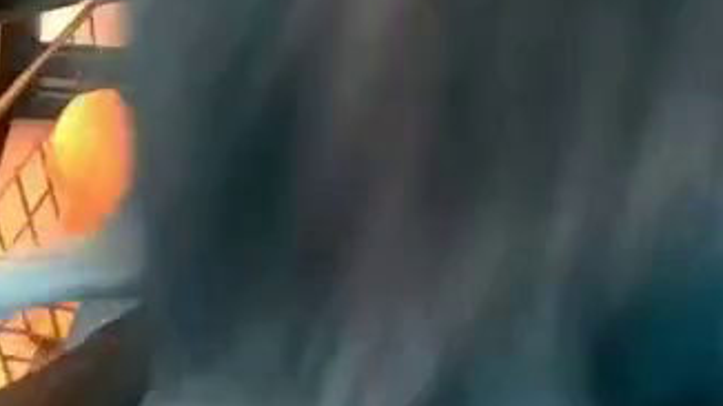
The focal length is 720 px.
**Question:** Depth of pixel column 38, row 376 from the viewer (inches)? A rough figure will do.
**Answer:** 3

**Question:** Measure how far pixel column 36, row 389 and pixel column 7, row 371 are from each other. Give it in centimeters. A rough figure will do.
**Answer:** 33

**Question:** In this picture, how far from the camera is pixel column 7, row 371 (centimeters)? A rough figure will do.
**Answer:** 35

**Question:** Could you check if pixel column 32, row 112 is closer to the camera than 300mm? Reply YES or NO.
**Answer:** NO

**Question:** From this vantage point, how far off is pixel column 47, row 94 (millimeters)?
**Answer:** 504

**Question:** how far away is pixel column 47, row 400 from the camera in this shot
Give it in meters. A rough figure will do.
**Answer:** 0.06

